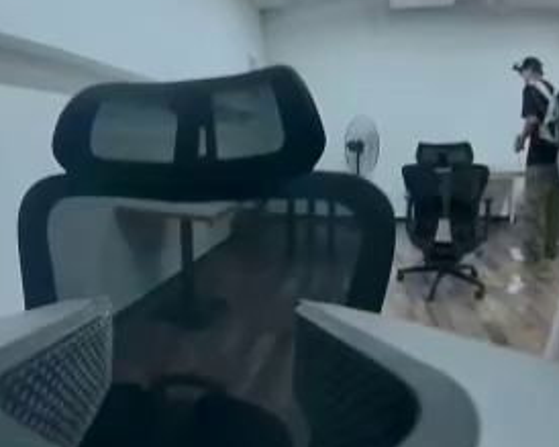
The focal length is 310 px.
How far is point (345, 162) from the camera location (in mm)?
3921

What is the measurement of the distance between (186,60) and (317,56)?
2344mm

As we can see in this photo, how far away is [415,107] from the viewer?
11.885ft

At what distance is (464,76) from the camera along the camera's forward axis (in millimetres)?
3424

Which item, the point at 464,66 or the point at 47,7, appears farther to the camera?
the point at 464,66

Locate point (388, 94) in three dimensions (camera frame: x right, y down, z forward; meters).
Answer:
(1.409, -1.518, 3.643)

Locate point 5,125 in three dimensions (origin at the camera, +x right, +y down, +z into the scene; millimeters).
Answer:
(-1042, -340, 836)

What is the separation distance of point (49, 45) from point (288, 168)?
119.1cm

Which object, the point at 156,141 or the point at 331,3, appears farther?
the point at 331,3

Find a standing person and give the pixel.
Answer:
[543,164]

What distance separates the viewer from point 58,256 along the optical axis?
367mm

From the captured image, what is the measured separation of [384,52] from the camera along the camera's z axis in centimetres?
352.5

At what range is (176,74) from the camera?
5.861ft

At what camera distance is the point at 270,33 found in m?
3.69

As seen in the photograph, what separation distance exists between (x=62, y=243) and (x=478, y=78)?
14.671ft

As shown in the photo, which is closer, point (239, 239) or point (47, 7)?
point (239, 239)

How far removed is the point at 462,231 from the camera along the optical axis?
1933mm

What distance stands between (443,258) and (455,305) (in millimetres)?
317
